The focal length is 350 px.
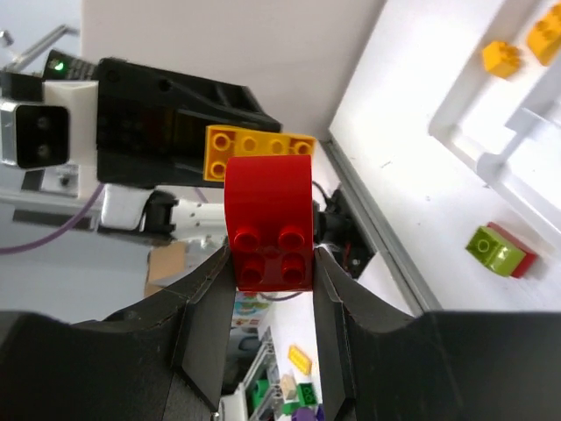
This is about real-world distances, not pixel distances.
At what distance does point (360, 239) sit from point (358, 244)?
0.011 meters

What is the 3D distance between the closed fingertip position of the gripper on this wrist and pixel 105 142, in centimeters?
16.1

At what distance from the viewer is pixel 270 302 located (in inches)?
39.37

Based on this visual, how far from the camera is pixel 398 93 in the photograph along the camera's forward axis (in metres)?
0.608

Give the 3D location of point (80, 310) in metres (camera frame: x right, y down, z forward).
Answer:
(-1.550, 0.766, 2.536)

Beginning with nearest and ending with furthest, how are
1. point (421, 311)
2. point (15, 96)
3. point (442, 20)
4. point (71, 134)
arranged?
point (15, 96) < point (71, 134) < point (421, 311) < point (442, 20)

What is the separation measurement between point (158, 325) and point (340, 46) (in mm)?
785

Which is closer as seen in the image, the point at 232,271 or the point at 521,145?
the point at 232,271

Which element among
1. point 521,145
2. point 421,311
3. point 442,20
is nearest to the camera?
point 521,145

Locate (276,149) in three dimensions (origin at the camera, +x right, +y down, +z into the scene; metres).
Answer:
(-0.007, -0.033, 0.194)

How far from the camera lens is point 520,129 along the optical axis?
1.211 feet

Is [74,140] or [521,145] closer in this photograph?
[74,140]

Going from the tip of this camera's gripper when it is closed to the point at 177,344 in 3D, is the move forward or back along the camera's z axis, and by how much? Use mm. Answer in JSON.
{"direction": "back", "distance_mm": 80}

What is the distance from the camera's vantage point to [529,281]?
35.3cm

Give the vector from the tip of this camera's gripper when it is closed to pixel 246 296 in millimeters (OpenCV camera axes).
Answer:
(-110, 226, 808)

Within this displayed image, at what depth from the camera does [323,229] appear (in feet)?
2.098

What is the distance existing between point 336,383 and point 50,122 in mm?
238

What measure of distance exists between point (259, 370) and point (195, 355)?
1.031 m

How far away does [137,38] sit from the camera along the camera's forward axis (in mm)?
660

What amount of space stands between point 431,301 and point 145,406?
0.477 m

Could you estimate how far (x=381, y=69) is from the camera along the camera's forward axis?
2.192 feet

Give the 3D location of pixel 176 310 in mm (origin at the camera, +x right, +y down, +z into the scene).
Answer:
(-25, 23, 78)

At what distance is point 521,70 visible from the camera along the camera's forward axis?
0.394m

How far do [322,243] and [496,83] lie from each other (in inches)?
14.78

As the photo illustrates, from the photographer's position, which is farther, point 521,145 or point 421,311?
point 421,311

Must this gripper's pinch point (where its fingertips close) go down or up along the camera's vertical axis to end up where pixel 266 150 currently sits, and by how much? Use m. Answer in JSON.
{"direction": "up", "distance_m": 0.051}

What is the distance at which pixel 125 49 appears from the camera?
67.1cm
